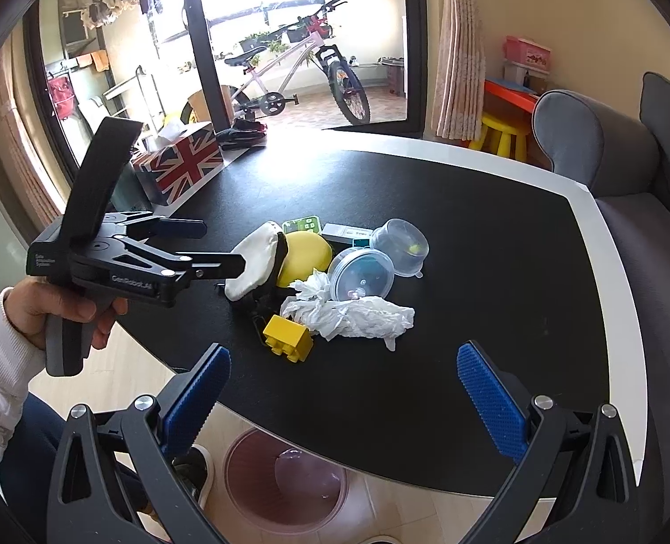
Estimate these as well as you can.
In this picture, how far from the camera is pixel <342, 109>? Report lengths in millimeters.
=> ~1365 mm
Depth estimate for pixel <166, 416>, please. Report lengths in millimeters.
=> ~64 mm
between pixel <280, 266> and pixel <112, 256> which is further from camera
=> Pixel <280, 266>
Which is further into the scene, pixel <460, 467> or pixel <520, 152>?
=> Pixel <520, 152>
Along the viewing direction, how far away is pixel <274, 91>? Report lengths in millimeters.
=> ~1353 mm
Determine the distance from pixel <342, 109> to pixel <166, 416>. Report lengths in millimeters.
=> ~1630 mm
